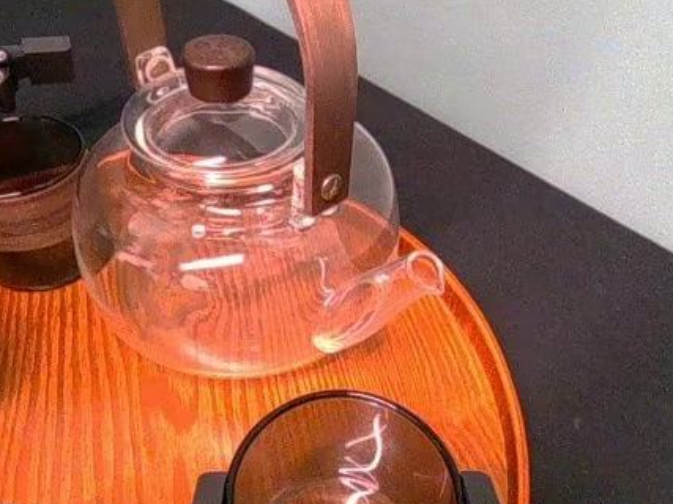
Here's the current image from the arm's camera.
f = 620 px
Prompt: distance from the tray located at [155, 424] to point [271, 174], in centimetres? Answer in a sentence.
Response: In the real scene, the tray located at [155, 424] and point [271, 174] are separated by 11.6 centimetres, point to point.

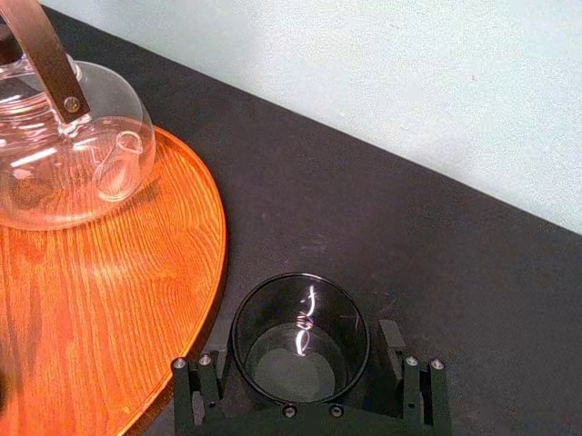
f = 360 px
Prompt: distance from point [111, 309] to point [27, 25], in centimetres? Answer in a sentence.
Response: In the real scene, point [111, 309] and point [27, 25] are separated by 16.6 centimetres, point to point.

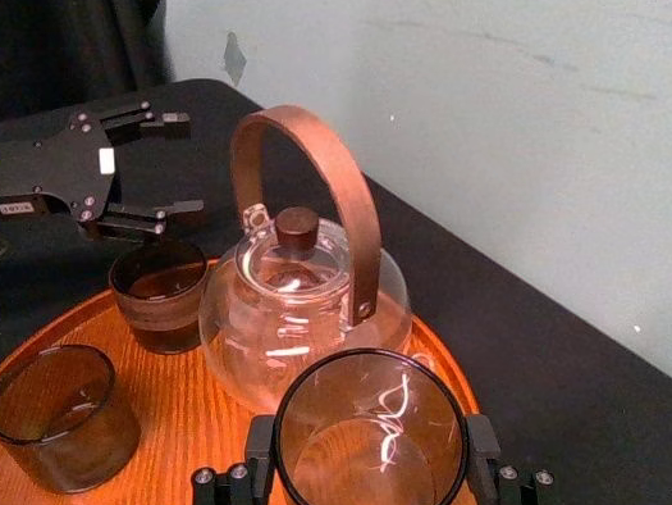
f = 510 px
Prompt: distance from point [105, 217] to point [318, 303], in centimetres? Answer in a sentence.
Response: In the real scene, point [105, 217] and point [318, 303] are separated by 14.5 centimetres, point to point.

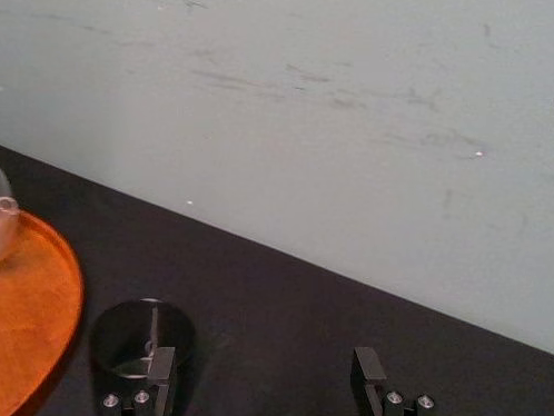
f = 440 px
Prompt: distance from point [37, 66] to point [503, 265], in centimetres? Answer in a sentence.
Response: In the real scene, point [37, 66] and point [503, 265] are separated by 54.3 centimetres, point to point.

